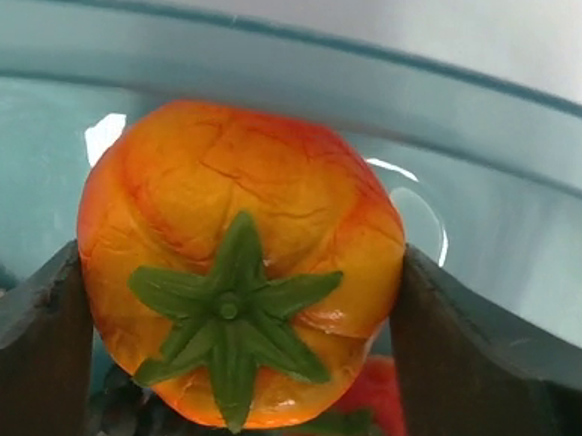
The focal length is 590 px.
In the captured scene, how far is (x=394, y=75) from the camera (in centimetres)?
9.3

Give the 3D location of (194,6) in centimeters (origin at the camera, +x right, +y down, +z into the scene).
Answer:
(-2.7, -5.9, 16.0)

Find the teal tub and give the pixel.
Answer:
(217, 26)

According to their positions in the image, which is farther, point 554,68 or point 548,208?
point 548,208

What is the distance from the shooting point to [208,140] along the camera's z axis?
0.111 m

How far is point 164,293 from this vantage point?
11.1 cm

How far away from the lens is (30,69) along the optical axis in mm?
89

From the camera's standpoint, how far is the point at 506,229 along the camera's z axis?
20.0 cm

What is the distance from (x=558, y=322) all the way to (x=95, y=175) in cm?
17.7

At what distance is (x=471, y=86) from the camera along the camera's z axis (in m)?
0.094

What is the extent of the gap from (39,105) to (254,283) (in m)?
0.098

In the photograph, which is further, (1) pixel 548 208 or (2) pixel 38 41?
(1) pixel 548 208

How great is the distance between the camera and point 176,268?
0.370ft

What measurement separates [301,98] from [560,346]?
5.3cm

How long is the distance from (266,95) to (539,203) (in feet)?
0.438

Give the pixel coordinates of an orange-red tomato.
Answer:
(232,229)

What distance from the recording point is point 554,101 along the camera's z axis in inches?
3.85

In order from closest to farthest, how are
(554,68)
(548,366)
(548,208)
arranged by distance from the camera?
(548,366)
(554,68)
(548,208)

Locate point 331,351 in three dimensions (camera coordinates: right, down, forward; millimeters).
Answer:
(8, 27, 123)
